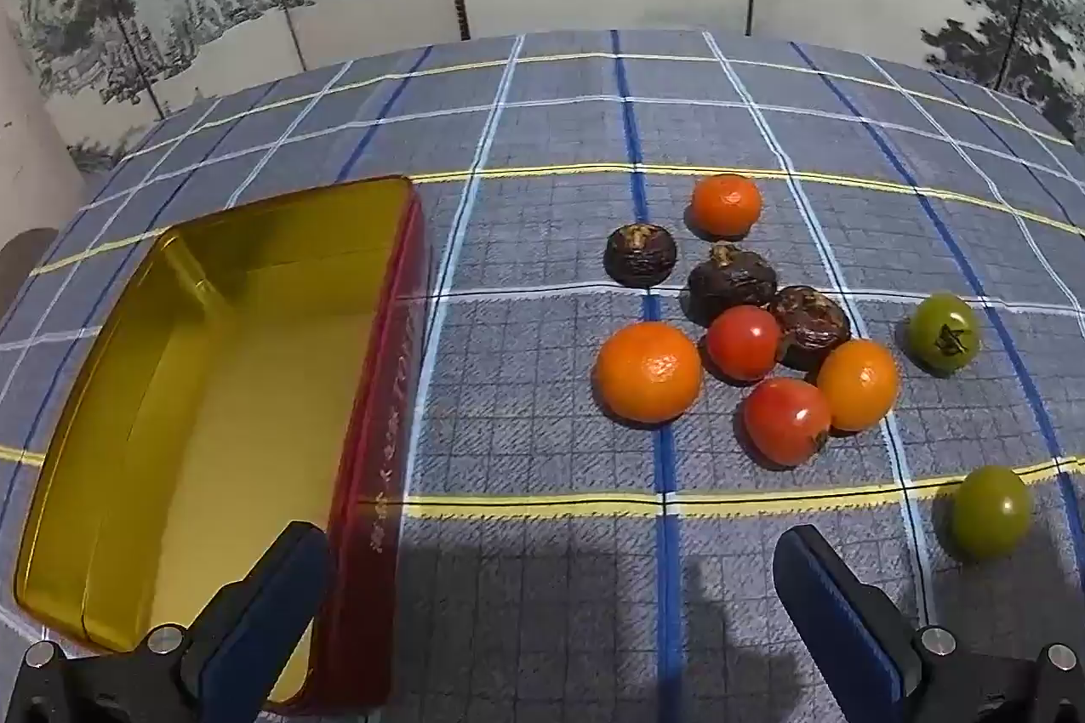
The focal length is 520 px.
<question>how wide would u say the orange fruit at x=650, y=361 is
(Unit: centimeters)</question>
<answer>4.0 cm</answer>
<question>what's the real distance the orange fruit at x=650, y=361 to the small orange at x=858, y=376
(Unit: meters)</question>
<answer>0.083 m</answer>
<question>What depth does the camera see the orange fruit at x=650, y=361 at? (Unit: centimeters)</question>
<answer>18.5 cm</answer>
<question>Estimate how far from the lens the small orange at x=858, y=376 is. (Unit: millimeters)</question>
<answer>176 mm</answer>
